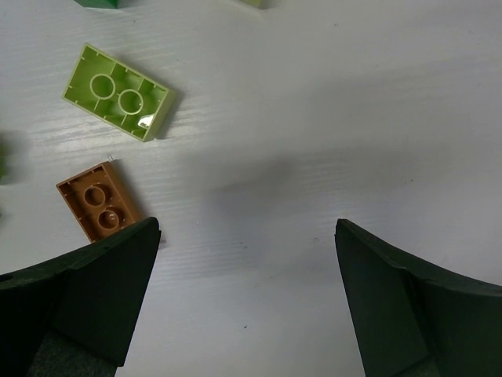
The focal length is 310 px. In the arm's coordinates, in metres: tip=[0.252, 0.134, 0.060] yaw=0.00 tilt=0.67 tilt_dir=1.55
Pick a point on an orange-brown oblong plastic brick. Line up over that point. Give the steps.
Orange-brown oblong plastic brick: pixel (100, 202)
Spot straight below the gripper: (248, 200)
Error right in the image ≈ -0.089 m
Error up in the image ≈ 0.002 m
Image right, in the arm's axes = (cos(yaw), sin(yaw)) = (cos(0.00), sin(0.00)) = (1.000, 0.000)
Image up, in the arm's axes = (-sin(yaw), cos(yaw)) = (0.000, 1.000)
Move = error right × image right + error up × image up = -0.089 × (1.000, 0.000) + 0.002 × (0.000, 1.000) = (-0.089, 0.002) m
Target = tip + move = (0.252, 0.134) + (-0.089, 0.002) = (0.163, 0.136) m
Distance to move = √((-0.089)² + 0.002²) = 0.089 m
Lined up to begin with (within 0.02 m)? 0.089 ≥ 0.02, so no
